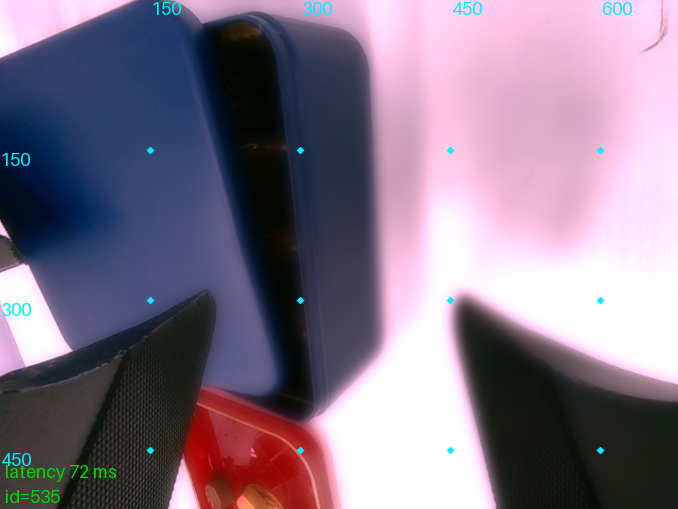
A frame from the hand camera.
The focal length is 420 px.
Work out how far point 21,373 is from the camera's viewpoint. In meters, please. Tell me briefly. The distance from the camera to point 21,373 is 0.077m.
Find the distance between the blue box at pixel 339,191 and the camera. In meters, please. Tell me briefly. The blue box at pixel 339,191 sits 0.178m from the camera.
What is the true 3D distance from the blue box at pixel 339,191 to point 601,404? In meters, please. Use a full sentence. The direct distance between the blue box at pixel 339,191 and point 601,404 works out to 0.130m.
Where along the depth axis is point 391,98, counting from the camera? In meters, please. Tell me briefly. Along the camera's viewing axis, point 391,98 is 0.187m out.
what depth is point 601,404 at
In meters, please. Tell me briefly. The depth of point 601,404 is 0.066m.
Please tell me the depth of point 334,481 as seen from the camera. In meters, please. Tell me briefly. The photo places point 334,481 at a depth of 0.299m.
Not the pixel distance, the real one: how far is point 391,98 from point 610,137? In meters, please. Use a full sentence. The actual distance between point 391,98 and point 610,137 is close to 0.089m.
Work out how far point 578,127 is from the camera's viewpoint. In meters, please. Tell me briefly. The z-distance from the camera to point 578,127 is 0.151m.
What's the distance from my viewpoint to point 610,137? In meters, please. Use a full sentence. From where the picture was taken, point 610,137 is about 0.147m away.
